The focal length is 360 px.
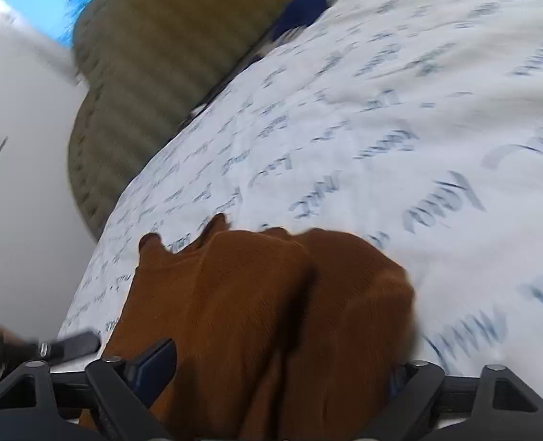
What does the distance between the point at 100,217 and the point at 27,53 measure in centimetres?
65.5

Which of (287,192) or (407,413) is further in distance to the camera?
(287,192)

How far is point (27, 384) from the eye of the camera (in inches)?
2.72

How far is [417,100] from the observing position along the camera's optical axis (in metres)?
0.199

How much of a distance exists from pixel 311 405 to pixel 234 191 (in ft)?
0.777

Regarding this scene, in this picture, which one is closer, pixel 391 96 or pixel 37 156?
pixel 391 96

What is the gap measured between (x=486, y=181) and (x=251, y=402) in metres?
0.133

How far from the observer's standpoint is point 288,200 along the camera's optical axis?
0.821ft

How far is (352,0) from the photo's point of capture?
419mm

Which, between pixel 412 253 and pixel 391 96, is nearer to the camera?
pixel 412 253

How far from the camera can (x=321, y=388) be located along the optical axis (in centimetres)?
11.6

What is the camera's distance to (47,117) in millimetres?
966

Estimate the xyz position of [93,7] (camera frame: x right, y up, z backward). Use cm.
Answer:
(-57.3, 72.7, -91.7)

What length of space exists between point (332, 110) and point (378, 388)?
232 mm

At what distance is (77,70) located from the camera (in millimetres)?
987

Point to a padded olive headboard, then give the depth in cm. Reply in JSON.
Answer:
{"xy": [154, 61], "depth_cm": 103.8}

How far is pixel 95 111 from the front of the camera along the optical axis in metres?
0.991

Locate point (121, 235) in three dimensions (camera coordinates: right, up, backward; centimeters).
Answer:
(-24.4, -2.0, -54.5)
